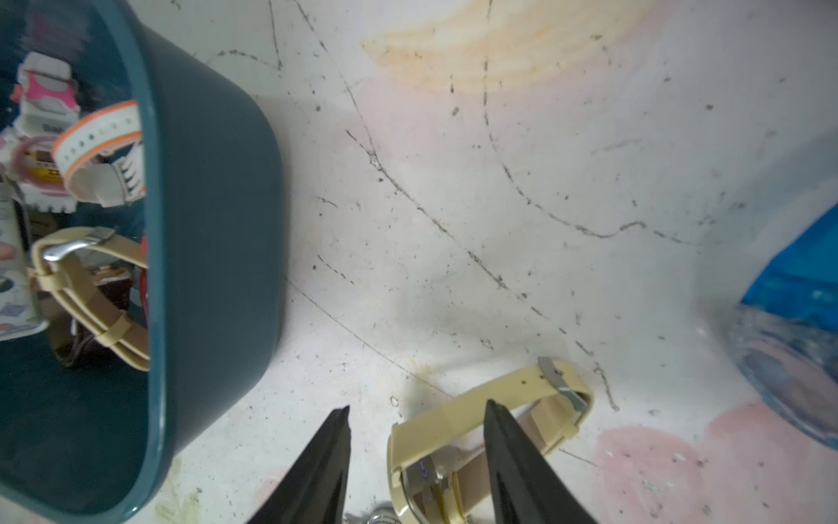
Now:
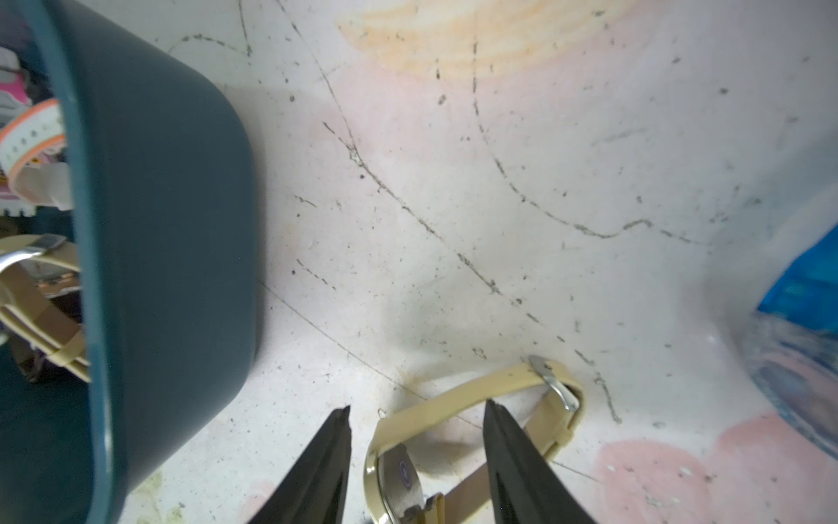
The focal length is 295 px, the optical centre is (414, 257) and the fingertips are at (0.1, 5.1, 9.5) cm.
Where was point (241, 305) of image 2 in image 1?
[268, 296]
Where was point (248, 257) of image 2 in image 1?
[275, 252]
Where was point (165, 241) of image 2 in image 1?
[212, 234]
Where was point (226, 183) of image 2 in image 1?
[260, 184]
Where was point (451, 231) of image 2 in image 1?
[462, 230]
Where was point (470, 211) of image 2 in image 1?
[480, 212]
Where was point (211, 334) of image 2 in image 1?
[243, 320]
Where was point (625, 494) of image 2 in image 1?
[623, 478]
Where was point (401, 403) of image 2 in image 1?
[413, 391]
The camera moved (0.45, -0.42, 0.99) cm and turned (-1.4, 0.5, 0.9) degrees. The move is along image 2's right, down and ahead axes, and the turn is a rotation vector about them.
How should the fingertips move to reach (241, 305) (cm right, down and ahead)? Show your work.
Same point in image 1: (268, 296)
Lens distortion: small
Without the rotation = (268, 296) rotated by (1.4, -0.5, -0.9) degrees = (266, 291)
Disparity in x = 266 − 241 = 25 px
Pixels from centre = 266 − 414 = -148 px
Depth = (focal length × move right − pixels from centre × move ahead) / disparity = (295 × 0.45 − (-148) × 0.99) / 25 = (132.75 − (-146.52)) / 25 = 279.27 / 25 = 11.2 cm
Right of the camera = (x − centre x) × depth / focal length = (241 − 414) × 11.2 / 295 = -6.6 cm
Down from the camera = (y − centre y) × depth / focal length = (305 − 257) × 11.2 / 295 = 1.8 cm
From the fingertips = (right, down, depth) − fingertips = (-6.6, 1.8, 11.2) − (0.1, 5.1, 9.5) = (-6.7, -3.3, 1.7) cm
Would closing now pinch that exact spot? no
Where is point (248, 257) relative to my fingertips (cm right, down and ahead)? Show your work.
Same point in image 1: (275, 252)
Lens distortion: small
Without the rotation = (275, 252) rotated by (1.4, -0.5, -0.9) degrees = (272, 247)
Disparity in x = 272 − 248 = 24 px
Pixels from centre = 272 − 414 = -142 px
Depth = (focal length × move right − pixels from centre × move ahead) / disparity = (295 × 0.45 − (-142) × 0.99) / 24 = (132.75 − (-140.58)) / 24 = 273.33 / 24 = 11.4 cm
Right of the camera = (x − centre x) × depth / focal length = (248 − 414) × 11.4 / 295 = -6.4 cm
Down from the camera = (y − centre y) × depth / focal length = (257 − 257) × 11.4 / 295 = 0.0 cm
From the fingertips = (right, down, depth) − fingertips = (-6.4, 0.0, 11.4) − (0.1, 5.1, 9.5) = (-6.5, -5.1, 1.9) cm
Would closing now pinch that exact spot? no
